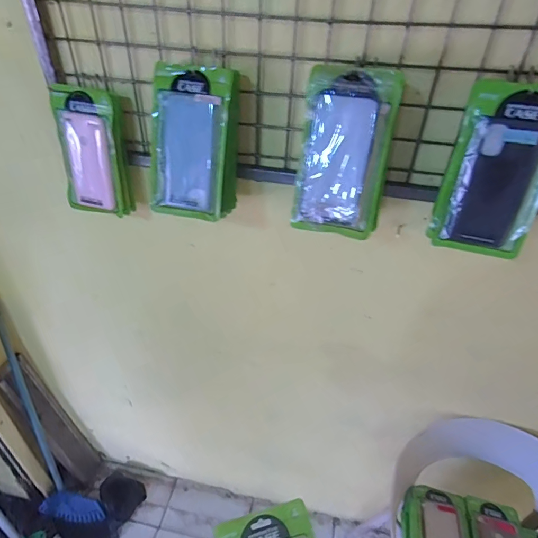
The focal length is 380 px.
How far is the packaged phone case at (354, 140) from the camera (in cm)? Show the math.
Edge pixels: (361, 67), (331, 233)
True size ≈ 22.0 cm
Size in the image = √((361 - 331)² + (233 - 67)²) = 169 px
Distance = focal length · true size / size in the image = 380 · 22.0 / 169 = 49.5 cm
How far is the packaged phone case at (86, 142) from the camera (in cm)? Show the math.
Edge pixels: (82, 87), (99, 212)
True size ≈ 21.5 cm
Size in the image = √((99 - 82)² + (212 - 87)²) = 126 px
Distance = focal length · true size / size in the image = 380 · 21.5 / 126 = 64.8 cm
